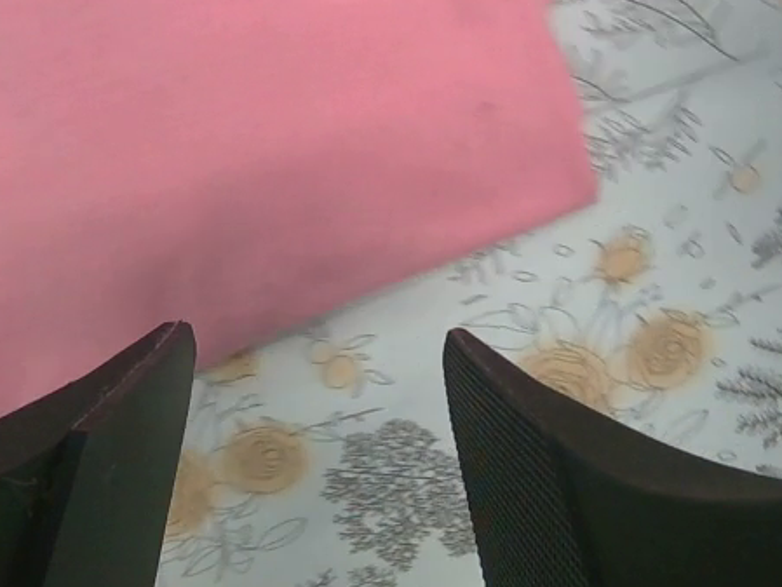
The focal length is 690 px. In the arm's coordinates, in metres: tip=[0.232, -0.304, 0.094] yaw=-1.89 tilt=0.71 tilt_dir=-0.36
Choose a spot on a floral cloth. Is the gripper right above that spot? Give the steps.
Floral cloth: at (709, 307)
Spot straight below the gripper: (308, 281)
Offset right in the image: about 0.140 m
Offset up in the image: about -0.013 m
Image right, in the arm's axes = (cos(yaw), sin(yaw)) = (cos(-1.89), sin(-1.89)) = (-0.314, -0.949)
Image up, in the arm's axes = (-sin(yaw), cos(yaw)) = (0.949, -0.314)
Move = offset right * image right + offset up * image up = 0.140 * (-0.314, -0.949) + (-0.013) * (0.949, -0.314) = (-0.056, -0.129) m
Goal = tip + move = (0.232, -0.304) + (-0.056, -0.129) = (0.176, -0.433) m
Length of the move = sqrt((-0.056)^2 + (-0.129)^2) = 0.141 m
Lined up (within 0.02 m)? 0.141 >= 0.02, so no
